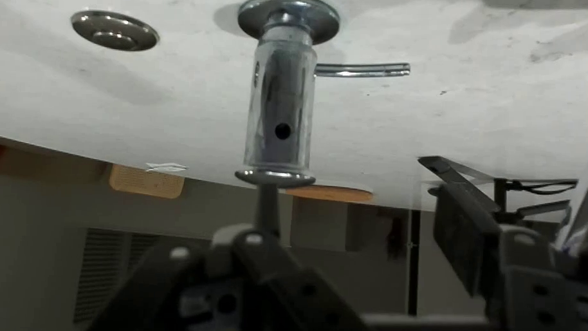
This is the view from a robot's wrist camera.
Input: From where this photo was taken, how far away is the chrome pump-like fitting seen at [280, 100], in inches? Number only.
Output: 8.3
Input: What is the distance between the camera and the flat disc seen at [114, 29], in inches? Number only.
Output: 9.9
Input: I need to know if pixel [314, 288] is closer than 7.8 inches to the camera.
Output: yes
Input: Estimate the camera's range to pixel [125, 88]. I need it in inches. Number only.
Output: 14.8
